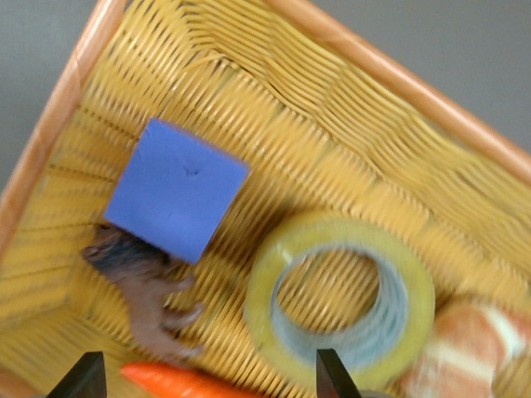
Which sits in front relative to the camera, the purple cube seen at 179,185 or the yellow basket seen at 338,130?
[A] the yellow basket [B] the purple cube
B

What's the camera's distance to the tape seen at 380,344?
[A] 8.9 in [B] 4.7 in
A

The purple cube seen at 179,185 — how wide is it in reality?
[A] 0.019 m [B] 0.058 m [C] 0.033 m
B

